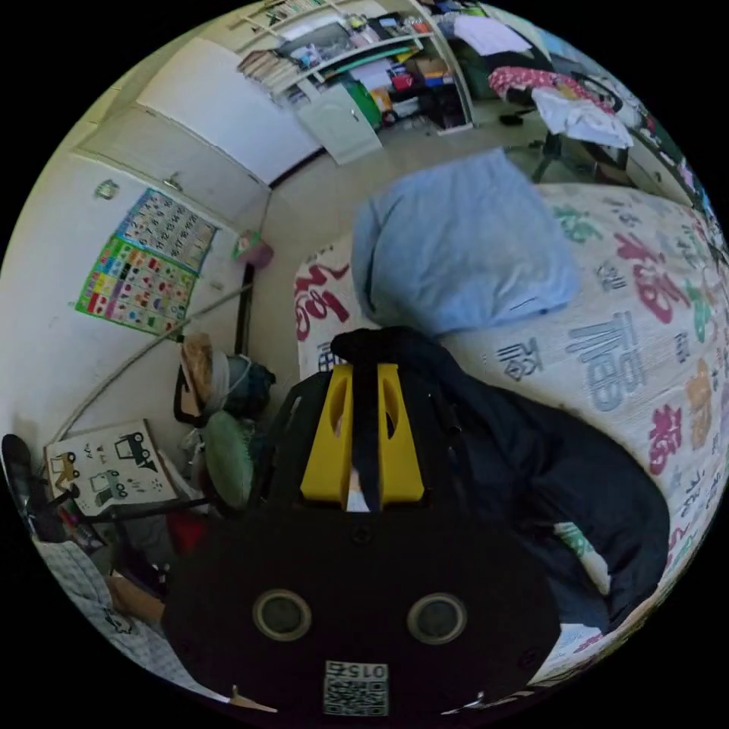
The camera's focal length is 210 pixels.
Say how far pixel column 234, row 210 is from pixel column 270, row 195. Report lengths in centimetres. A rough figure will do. The straight-line distance between pixel column 234, row 210 and pixel column 270, row 195 is 61 cm.
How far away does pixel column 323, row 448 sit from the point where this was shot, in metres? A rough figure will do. From where the picture was taken, pixel column 323, row 448 is about 0.07 m away.
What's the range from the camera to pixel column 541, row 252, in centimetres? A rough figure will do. The depth of pixel column 541, row 252 is 15 cm.
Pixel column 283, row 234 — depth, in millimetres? The camera sees pixel column 283, row 234 at a depth of 1234 mm.
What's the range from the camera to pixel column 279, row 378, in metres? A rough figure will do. Looking through the camera, pixel column 279, row 378 is about 1.01 m away.
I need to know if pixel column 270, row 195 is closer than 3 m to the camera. Yes
